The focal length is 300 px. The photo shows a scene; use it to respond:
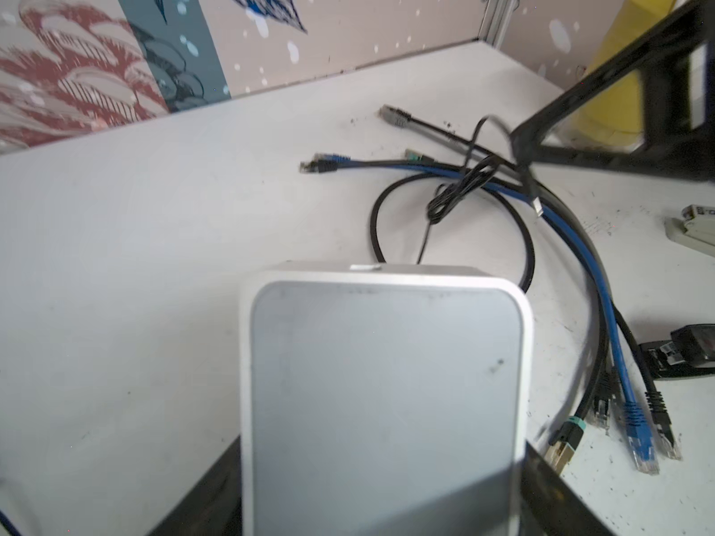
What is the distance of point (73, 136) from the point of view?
0.410 m

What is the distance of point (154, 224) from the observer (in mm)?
313

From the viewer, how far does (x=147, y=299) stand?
26.9cm

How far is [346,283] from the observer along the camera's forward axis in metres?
0.070

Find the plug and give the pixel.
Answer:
(538, 207)

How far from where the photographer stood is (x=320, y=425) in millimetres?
72

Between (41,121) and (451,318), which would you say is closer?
(451,318)

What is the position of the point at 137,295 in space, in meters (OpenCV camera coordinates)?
(-0.187, 0.021, 0.271)

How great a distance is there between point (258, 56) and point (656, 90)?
0.495 meters

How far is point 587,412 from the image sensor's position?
0.217 m

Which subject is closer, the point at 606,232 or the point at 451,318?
the point at 451,318

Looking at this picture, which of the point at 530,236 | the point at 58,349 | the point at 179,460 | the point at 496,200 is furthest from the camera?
the point at 496,200

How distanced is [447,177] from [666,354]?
26.3 centimetres

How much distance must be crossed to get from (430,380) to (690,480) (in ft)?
0.947

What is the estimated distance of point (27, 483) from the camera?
20.1cm

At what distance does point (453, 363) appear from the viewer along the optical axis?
0.229 feet

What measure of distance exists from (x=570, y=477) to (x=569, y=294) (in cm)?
15.1

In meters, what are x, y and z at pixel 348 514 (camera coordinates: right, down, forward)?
(-0.002, 0.054, 0.072)

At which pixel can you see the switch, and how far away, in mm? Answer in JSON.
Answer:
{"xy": [386, 394], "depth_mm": 71}
